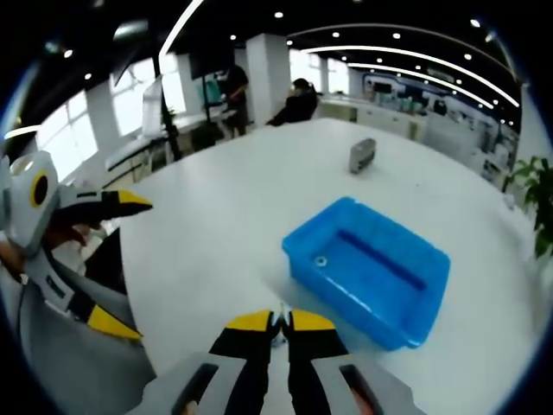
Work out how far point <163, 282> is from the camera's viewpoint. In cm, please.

20.7 centimetres.

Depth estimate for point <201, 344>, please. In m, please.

0.148 metres.

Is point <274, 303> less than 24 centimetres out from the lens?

Yes.

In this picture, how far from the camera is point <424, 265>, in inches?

6.6 inches.

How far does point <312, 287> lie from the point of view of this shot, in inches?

7.1 inches.

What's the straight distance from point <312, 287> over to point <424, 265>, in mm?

145 millimetres.

